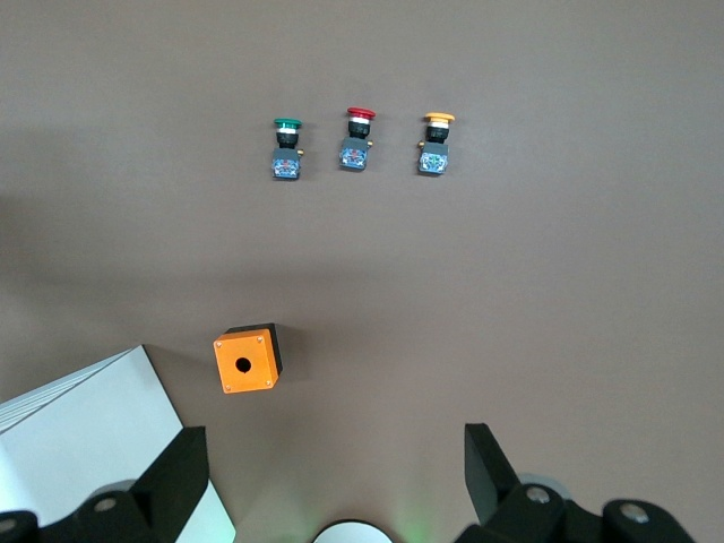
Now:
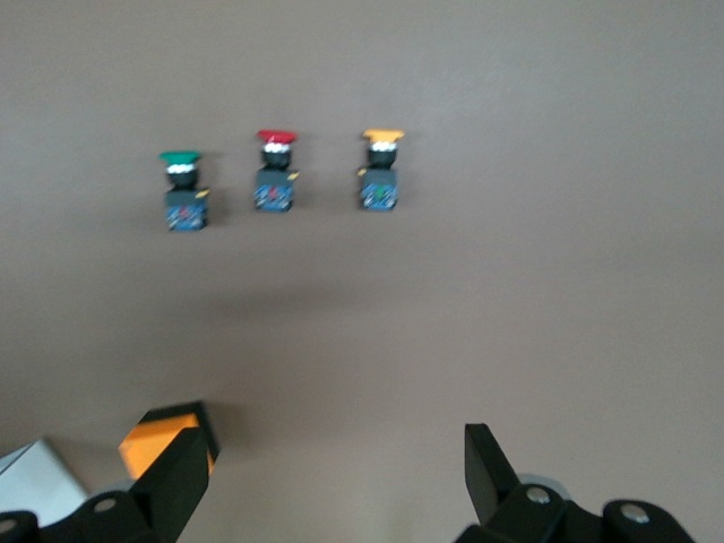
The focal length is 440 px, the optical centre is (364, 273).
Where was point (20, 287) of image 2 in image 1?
[149, 217]
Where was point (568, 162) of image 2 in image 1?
[578, 149]
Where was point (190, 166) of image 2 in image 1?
[294, 131]
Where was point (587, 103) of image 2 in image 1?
[594, 106]
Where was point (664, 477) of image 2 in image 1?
[655, 428]
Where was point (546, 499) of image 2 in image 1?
on the gripper
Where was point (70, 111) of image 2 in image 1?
[211, 86]
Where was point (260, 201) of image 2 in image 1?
[343, 161]
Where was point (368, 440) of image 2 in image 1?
[405, 370]
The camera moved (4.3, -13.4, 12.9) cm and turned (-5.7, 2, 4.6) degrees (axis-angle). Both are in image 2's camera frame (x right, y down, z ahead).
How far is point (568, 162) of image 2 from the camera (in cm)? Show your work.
In image 1: (578, 149)
Lens distortion: small
Without the rotation = (578, 149) rotated by (5.7, -2, -4.6) degrees = (554, 86)
Disparity in y = 86 - 162 = -76 px
Pixels from centre = 86 - 273 = -187 px
Depth = (focal length · move down - pixels from centre · move ahead) / disparity = (440 · (-13.4) - (-187) · 12.9) / (-76) = (-5896 - (-2412.3)) / (-76) = -3483.7 / (-76) = 45.8 cm
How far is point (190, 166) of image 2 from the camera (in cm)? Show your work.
In image 1: (294, 131)
Lens distortion: small
Without the rotation = (294, 131) rotated by (5.7, -2, -4.6) degrees = (262, 87)
Disparity in y = 87 - 166 = -79 px
Pixels from centre = 87 - 273 = -186 px
Depth = (focal length · move down - pixels from centre · move ahead) / disparity = (440 · (-13.4) - (-186) · 12.9) / (-79) = (-5896 - (-2399.4)) / (-79) = -3496.6 / (-79) = 44.3 cm
